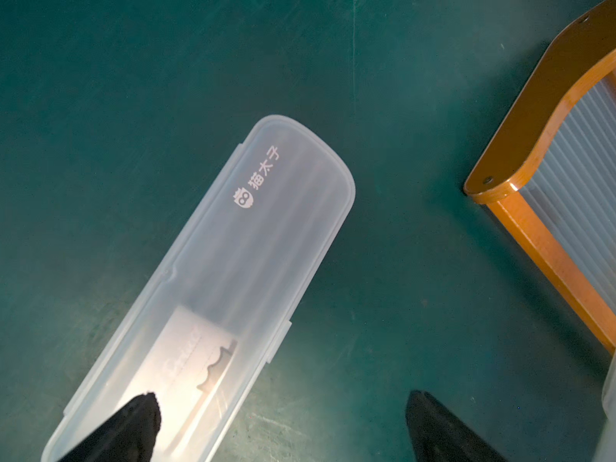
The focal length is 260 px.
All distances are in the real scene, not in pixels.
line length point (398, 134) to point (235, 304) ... 15.5 cm
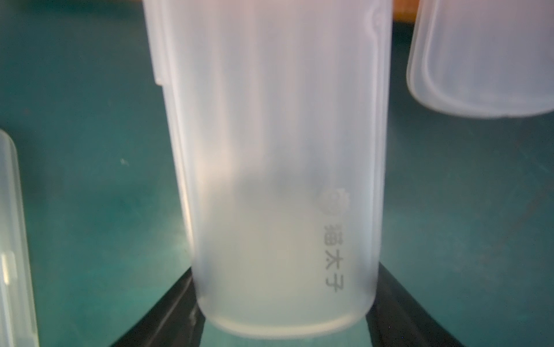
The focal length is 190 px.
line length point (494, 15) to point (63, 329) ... 37.9 cm
